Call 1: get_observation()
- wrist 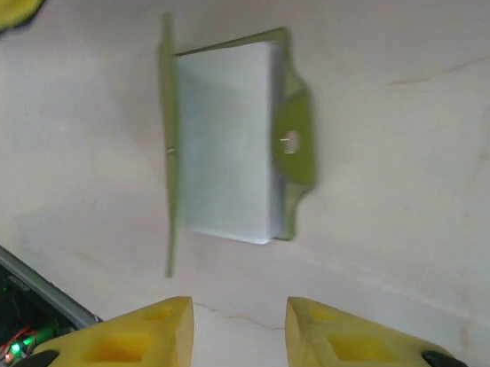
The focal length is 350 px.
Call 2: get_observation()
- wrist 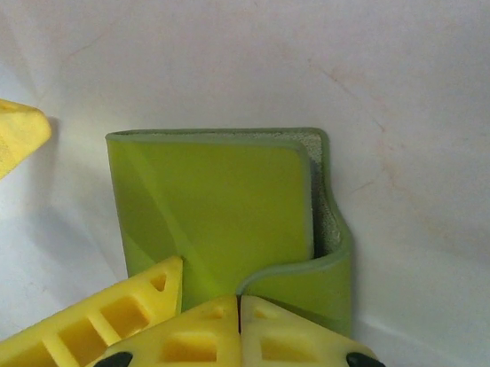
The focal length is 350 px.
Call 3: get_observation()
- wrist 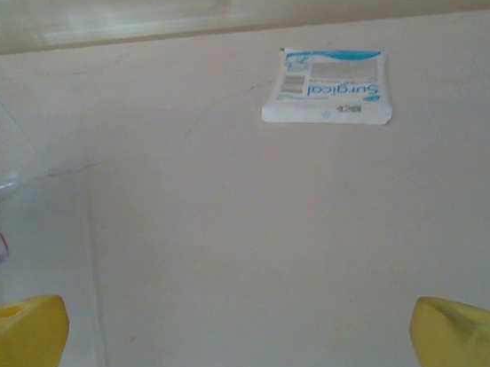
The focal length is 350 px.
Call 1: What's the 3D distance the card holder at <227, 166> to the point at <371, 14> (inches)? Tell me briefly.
About 4 inches apart.
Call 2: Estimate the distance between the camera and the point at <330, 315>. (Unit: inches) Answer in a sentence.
It's roughly 3 inches from the lens.
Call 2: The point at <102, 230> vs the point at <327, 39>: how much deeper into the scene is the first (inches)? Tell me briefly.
by 3 inches
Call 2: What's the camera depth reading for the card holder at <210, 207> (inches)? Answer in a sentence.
It's 4 inches away.
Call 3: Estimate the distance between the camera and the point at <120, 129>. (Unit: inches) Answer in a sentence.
The point at <120, 129> sits about 12 inches away.
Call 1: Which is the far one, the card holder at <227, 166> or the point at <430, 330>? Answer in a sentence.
The card holder at <227, 166> is deeper.
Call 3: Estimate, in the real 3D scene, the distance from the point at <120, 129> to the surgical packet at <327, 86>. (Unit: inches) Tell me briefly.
Just about 7 inches.
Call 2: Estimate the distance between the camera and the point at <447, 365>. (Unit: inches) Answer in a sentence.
I'd say 3 inches.
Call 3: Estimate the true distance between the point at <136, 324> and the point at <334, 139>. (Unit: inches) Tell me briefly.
approx 7 inches
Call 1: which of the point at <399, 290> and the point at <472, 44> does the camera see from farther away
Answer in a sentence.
The point at <399, 290> is deeper.
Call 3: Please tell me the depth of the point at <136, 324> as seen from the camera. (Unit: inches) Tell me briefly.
Somewhere near 7 inches.
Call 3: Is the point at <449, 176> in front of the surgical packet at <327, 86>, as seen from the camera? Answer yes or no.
yes
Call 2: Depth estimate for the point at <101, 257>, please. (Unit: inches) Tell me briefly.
Around 7 inches.
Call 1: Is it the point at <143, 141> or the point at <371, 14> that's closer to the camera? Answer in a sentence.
I'd say the point at <371, 14>.
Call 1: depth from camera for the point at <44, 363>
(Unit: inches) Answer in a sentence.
I'd say 2 inches.
